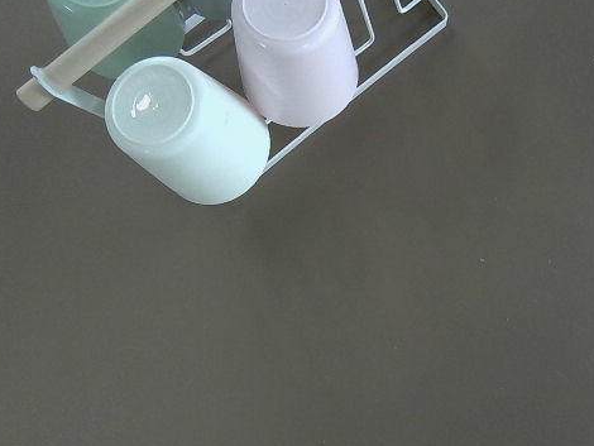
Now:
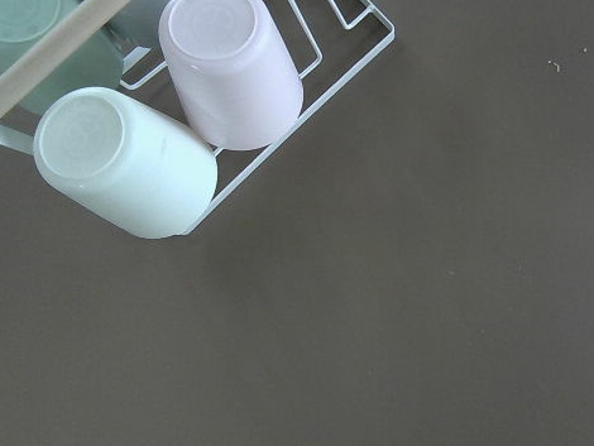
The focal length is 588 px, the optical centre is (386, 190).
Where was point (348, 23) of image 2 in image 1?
[403, 7]
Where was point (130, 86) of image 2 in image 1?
[186, 52]
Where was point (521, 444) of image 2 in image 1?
[534, 428]
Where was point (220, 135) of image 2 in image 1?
[276, 111]
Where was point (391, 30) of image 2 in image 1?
[444, 18]
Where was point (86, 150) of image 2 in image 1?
[156, 118]
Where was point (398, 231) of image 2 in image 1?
[434, 215]
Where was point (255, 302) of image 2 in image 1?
[291, 271]
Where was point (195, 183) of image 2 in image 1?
[249, 155]
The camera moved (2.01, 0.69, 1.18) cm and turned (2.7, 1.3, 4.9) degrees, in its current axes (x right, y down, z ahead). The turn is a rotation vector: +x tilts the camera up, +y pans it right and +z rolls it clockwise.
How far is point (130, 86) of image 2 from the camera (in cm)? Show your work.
In image 1: (186, 52)
Lens distortion: small
Without the rotation = (186, 52) rotated by (-2.7, -1.3, -4.9) degrees = (163, 98)
Disparity in x = 163 − 130 = 33 px
Pixels from centre = 163 − 386 = -223 px
Depth = (focal length × move right − pixels from centre × move ahead) ÷ disparity = (588 × 2.01 − (-223) × 1.18) ÷ 33 = (1181.88 − (-263.14)) ÷ 33 = 1445.02 ÷ 33 = 43.8 cm
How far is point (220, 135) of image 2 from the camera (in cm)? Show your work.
In image 1: (276, 111)
Lens distortion: small
Without the rotation = (276, 111) rotated by (-2.7, -1.3, -4.9) degrees = (258, 149)
Disparity in x = 258 − 220 = 38 px
Pixels from centre = 258 − 386 = -128 px
Depth = (focal length × move right − pixels from centre × move ahead) ÷ disparity = (588 × 2.01 − (-128) × 1.18) ÷ 38 = (1181.88 − (-151.04)) ÷ 38 = 1332.92 ÷ 38 = 35.1 cm
